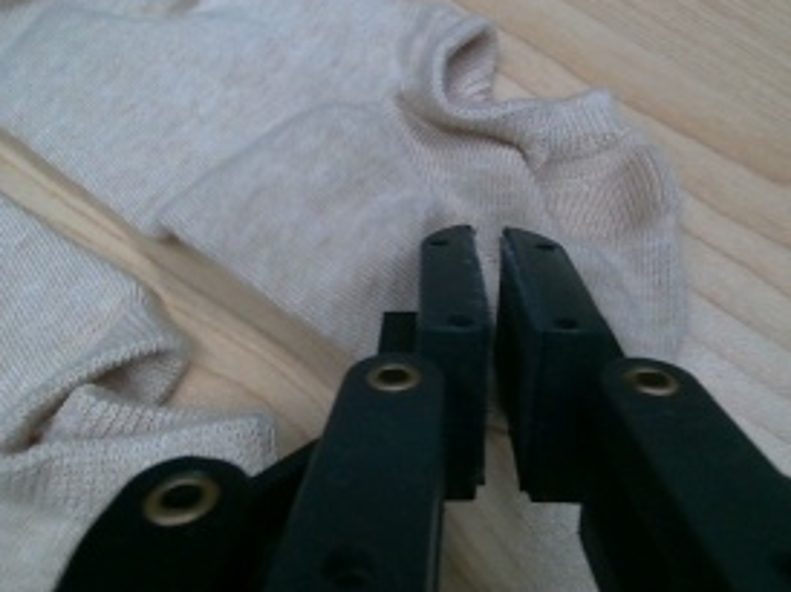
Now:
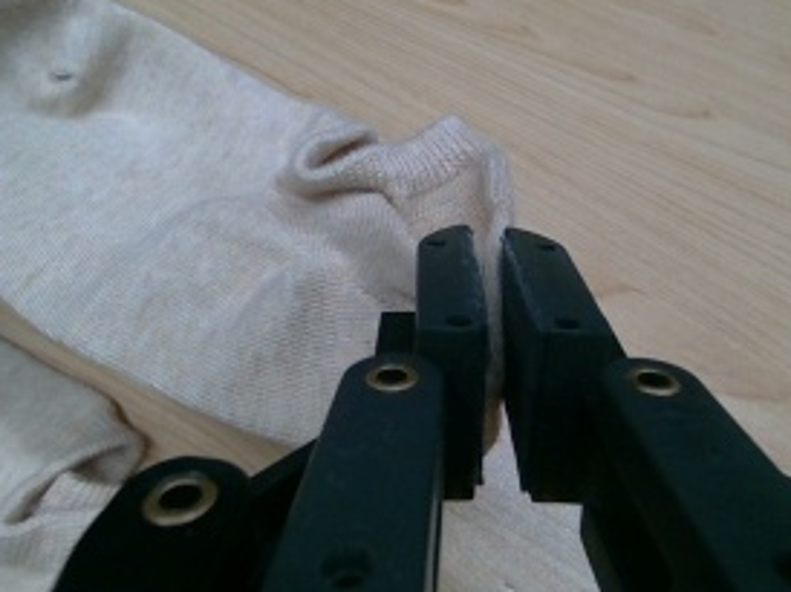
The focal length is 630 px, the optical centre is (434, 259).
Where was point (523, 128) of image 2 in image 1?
out of view
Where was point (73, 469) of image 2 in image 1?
[94, 380]
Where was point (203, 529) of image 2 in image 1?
on the gripper
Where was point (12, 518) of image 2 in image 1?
[12, 444]
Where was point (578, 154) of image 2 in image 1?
out of view
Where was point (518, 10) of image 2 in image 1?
out of view
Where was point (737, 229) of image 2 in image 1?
out of view
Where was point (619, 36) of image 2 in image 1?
out of view
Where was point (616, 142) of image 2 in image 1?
out of view
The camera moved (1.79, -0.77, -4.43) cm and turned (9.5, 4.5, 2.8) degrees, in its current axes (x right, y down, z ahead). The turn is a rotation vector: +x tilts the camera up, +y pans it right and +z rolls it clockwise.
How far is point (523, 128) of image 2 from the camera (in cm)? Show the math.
In image 1: out of view, so can't triangulate
Estimated depth ≈ 22.7 cm
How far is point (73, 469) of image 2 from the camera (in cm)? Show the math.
In image 1: (94, 380)
Lens distortion: small
Without the rotation = (94, 380) rotated by (-9.5, -4.5, -2.8) degrees = (17, 522)
Parallax in x = 17 - 73 = -56 px
Pixels from centre = 17 - 434 = -417 px
Depth = (focal length · move right - pixels from centre · move ahead) / parallax = (630 · 1.79 - (-417) · (-4.43)) / (-56) = (1127.7 - 1847.31) / (-56) = -719.61 / (-56) = 12.9 cm
